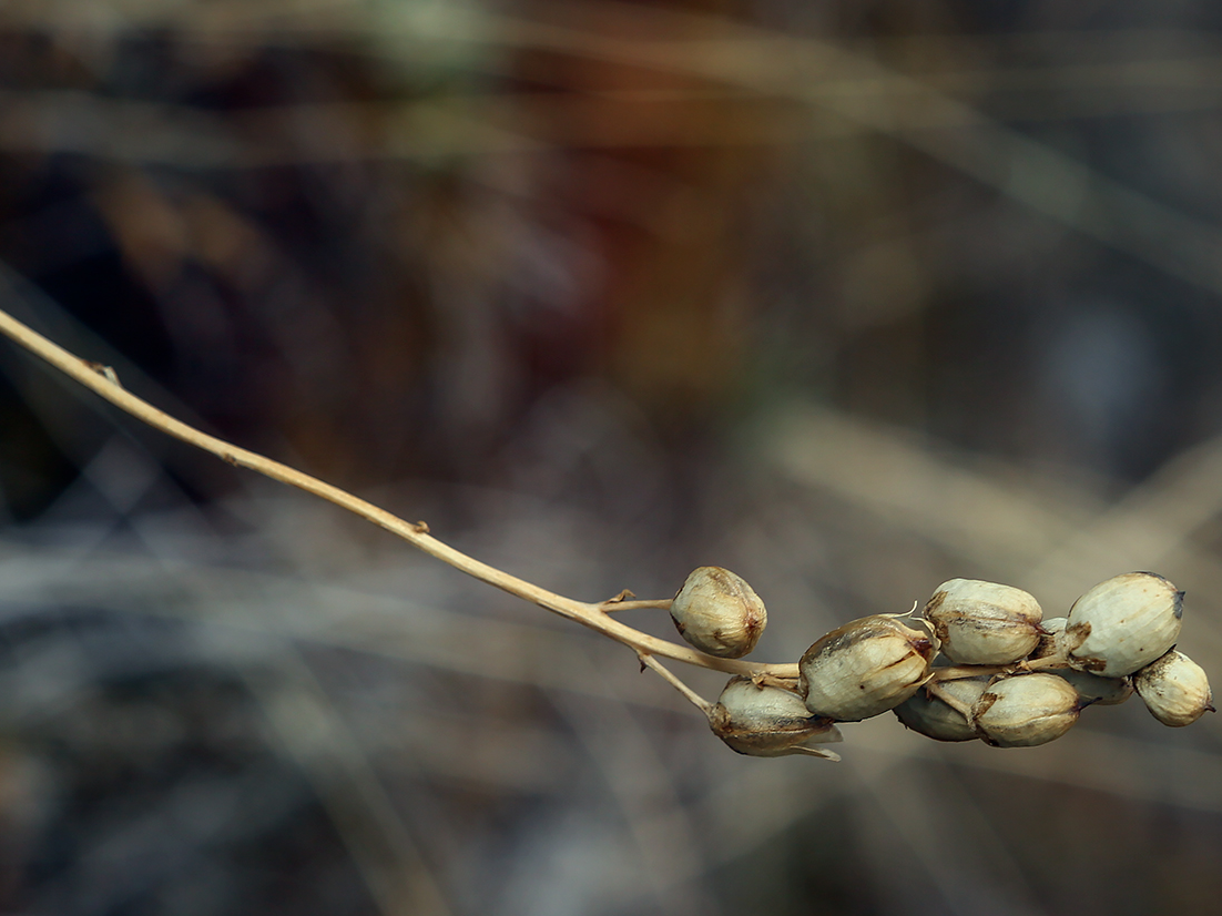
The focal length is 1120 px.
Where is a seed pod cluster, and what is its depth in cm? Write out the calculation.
Position in the image: (950, 664)
Endpoints: (694, 645), (1198, 664)
Apparent size = √((1198 - 694)² + (664 - 645)²) = 504 px
Actual size ≈ 2.9 cm
Distance from the camera = focal length × actual size / apparent size = 1120 × 2.9 / 504 = 6.4 cm
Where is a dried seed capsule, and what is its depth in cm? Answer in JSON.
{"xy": [865, 667], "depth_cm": 6.1}
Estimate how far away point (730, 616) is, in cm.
6.5
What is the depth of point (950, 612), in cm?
6.5
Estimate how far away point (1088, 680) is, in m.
0.066
